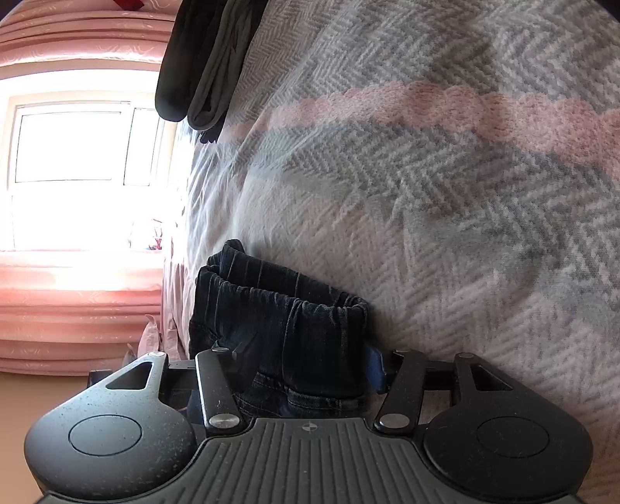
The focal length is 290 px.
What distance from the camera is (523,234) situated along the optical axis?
0.270 feet

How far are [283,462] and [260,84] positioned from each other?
393 millimetres

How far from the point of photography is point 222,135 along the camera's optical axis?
1.515 feet

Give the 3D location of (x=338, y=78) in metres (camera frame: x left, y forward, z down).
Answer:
(-0.025, 0.181, -0.139)

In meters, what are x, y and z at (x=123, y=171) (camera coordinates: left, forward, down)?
(1.575, 2.049, -0.825)

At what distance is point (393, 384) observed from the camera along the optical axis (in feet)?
0.239

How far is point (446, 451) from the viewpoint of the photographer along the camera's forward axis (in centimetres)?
4.4

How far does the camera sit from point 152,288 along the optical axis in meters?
1.689

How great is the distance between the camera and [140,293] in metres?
1.648

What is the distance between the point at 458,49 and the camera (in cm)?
9.6

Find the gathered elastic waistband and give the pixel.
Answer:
(287, 306)

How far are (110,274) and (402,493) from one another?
192.2 centimetres

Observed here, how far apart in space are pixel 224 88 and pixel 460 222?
0.454 metres

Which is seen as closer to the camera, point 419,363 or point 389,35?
point 419,363

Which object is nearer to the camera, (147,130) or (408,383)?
(408,383)

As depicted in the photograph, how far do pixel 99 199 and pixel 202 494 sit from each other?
268.3cm

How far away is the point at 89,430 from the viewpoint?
0.043 m

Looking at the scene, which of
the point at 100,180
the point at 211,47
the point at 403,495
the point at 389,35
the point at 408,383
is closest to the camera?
the point at 403,495
